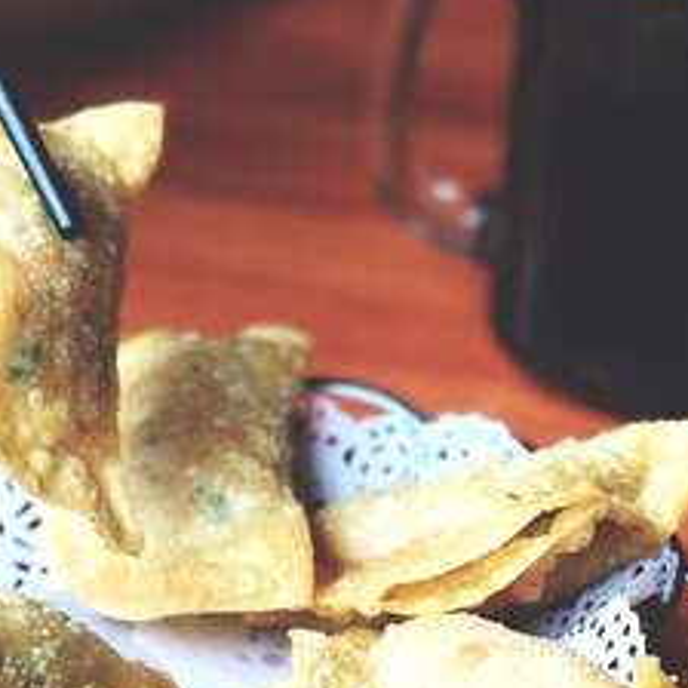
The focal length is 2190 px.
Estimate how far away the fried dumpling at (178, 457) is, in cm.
38.2
